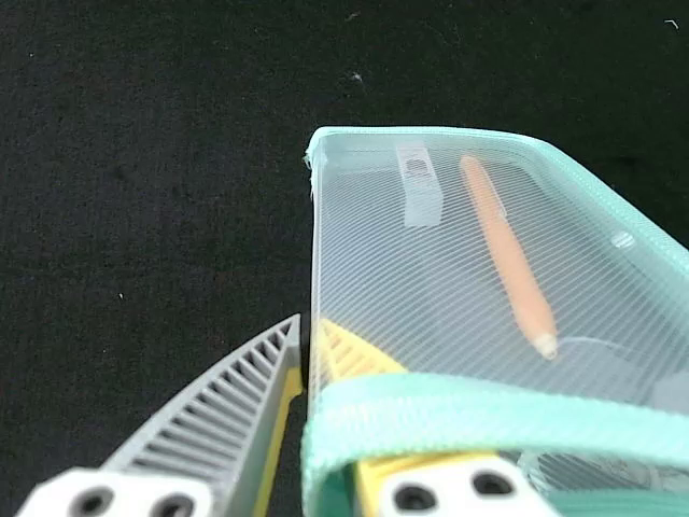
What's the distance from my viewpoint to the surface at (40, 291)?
0.303 metres

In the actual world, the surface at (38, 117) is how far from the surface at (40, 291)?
0.138 metres

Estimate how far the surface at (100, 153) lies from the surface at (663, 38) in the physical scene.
0.379 metres

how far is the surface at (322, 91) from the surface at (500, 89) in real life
0.115 metres

